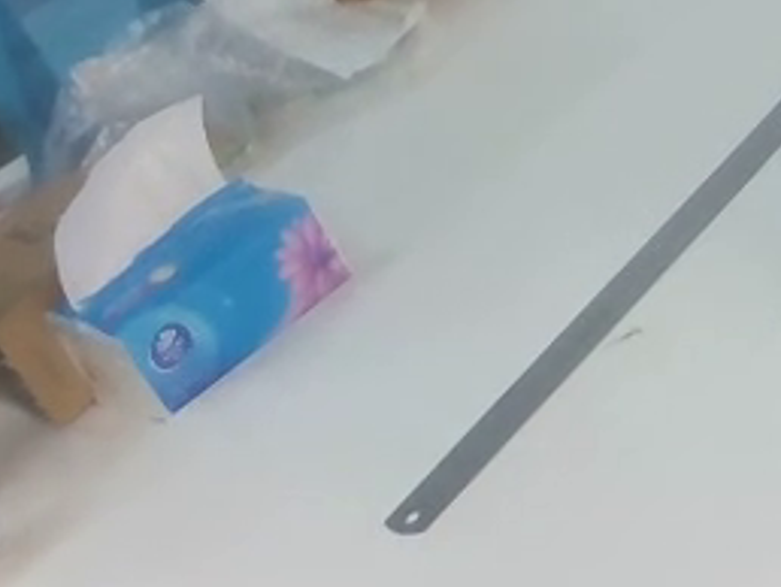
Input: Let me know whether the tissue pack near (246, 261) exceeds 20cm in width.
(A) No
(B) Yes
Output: (A) No
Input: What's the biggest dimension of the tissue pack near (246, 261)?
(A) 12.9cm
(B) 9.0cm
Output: (A) 12.9cm
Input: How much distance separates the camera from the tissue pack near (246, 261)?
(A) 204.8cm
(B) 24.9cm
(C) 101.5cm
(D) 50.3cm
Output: (C) 101.5cm
